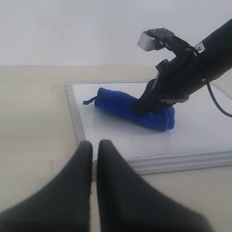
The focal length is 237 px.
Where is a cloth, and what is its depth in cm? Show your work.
Pixel: (131, 108)
Opposite edges: (126, 120), (133, 96)
Apparent size = sqrt((133 - 126)**2 + (120 - 96)**2) = 25 px
Real size ~ 4.6 cm
Distance from the camera = focal length * real size / apparent size = 237 * 4.6 / 25 = 43.6 cm
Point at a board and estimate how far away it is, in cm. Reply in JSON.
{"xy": [198, 136], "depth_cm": 43.7}
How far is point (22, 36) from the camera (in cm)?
62.7
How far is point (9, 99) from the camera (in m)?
0.51
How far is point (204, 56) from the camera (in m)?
0.34
